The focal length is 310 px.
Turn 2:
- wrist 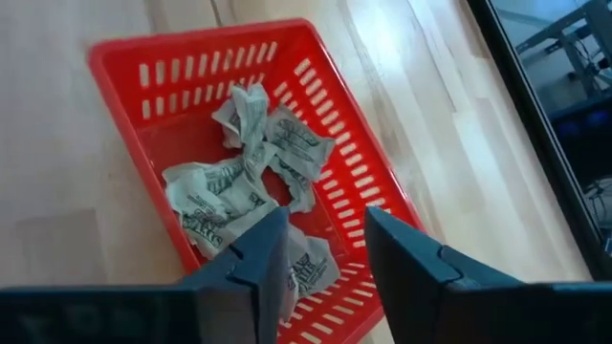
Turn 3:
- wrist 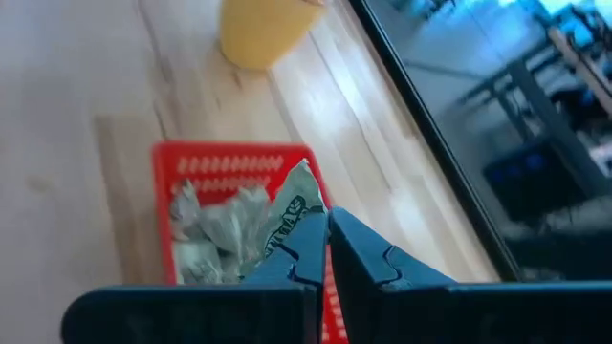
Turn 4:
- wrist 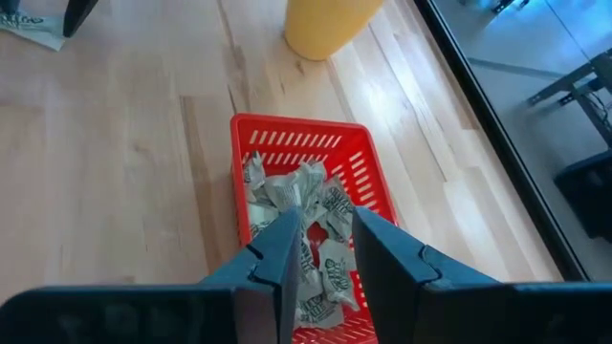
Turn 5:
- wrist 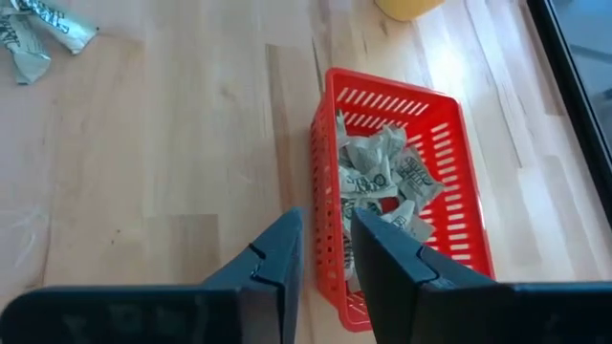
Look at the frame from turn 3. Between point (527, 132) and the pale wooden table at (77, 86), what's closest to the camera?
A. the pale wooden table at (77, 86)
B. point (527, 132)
A
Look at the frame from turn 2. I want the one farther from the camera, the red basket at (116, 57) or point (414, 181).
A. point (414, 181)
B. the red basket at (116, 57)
A
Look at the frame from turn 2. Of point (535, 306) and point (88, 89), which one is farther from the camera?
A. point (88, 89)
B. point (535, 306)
A
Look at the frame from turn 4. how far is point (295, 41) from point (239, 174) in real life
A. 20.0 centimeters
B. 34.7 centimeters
A
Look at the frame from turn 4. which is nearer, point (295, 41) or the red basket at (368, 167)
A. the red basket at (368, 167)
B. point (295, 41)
A
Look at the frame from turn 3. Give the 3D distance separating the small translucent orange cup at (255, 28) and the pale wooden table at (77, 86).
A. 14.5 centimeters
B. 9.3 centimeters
A
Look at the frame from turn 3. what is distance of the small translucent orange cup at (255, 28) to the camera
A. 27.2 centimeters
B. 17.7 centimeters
A
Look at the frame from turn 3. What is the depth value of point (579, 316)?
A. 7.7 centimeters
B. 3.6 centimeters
B
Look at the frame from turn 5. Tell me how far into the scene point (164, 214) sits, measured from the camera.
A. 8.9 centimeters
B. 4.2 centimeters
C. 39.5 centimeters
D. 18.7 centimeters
D
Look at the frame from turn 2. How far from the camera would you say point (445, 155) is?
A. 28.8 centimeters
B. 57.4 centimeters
A
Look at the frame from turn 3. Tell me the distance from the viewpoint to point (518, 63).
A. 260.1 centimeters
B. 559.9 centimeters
A
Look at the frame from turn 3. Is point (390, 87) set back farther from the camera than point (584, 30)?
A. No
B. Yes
A
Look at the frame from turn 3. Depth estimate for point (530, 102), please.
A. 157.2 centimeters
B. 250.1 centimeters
B
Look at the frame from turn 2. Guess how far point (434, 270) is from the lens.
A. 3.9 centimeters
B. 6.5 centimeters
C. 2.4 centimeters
B
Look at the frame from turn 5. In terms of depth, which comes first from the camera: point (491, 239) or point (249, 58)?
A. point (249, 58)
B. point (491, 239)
A
